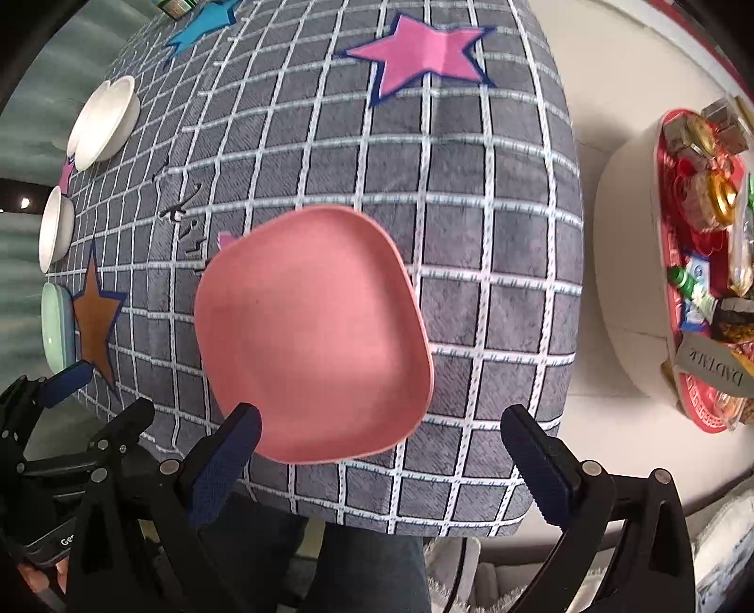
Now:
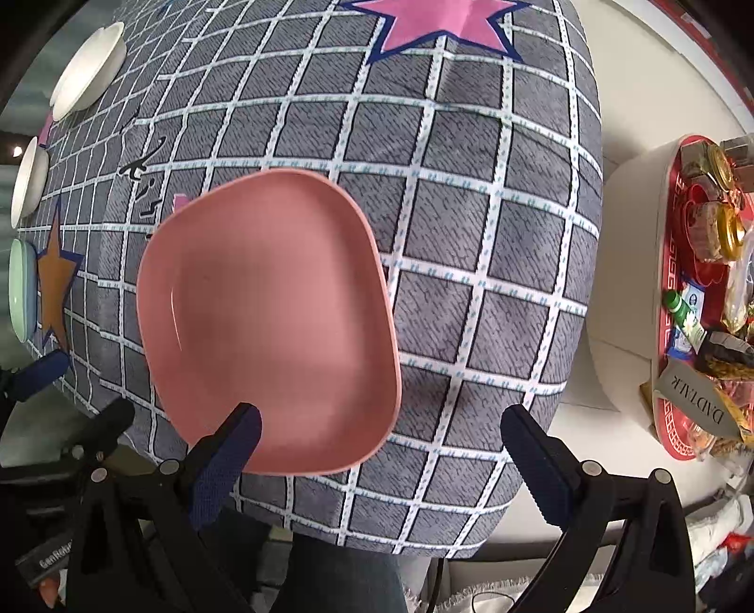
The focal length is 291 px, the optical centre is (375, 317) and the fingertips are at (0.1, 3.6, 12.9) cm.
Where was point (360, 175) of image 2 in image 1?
[379, 205]
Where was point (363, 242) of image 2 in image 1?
[391, 258]
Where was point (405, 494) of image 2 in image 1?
[447, 471]
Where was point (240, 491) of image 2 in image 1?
[295, 490]
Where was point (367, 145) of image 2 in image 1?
[381, 179]
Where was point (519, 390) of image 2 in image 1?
[531, 364]
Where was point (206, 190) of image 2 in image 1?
[249, 228]
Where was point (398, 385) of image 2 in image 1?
[431, 372]
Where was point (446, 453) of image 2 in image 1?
[478, 427]
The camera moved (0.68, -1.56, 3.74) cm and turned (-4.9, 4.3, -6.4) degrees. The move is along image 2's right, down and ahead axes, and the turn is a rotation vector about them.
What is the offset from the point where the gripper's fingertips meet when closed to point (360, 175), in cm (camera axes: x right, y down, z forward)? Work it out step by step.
Same point in image 1: (379, 205)
Lens distortion: too large to triangulate
Estimated depth ≈ 15.1 cm
Right of the camera ≈ -0.9 cm
Down from the camera ≈ -8.1 cm
Offset = (right, down, depth) - fingertips = (-0.9, -8.1, 15.1) - (0.1, 3.6, 12.9) = (-1.0, -11.7, 2.2) cm
Between the fingers? no
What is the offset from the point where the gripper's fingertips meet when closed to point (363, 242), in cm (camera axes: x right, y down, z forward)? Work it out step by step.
Same point in image 1: (391, 258)
Lens distortion: too large to triangulate
Estimated depth ≈ 14.9 cm
Right of the camera ≈ -0.6 cm
Down from the camera ≈ -4.0 cm
Offset = (right, down, depth) - fingertips = (-0.6, -4.0, 14.9) - (0.1, 3.6, 12.9) = (-0.7, -7.6, 2.0) cm
Between the fingers? no
